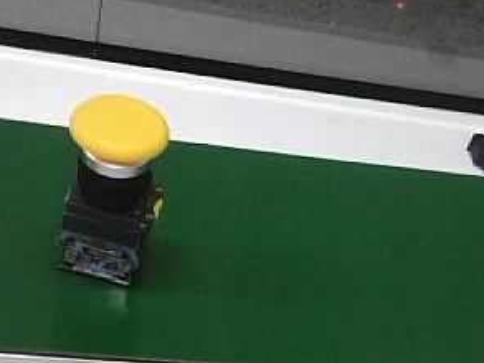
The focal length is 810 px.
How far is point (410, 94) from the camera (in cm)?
63.3
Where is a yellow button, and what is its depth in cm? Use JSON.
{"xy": [118, 127], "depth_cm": 29.4}
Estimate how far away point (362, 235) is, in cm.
40.7
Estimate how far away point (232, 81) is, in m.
0.611
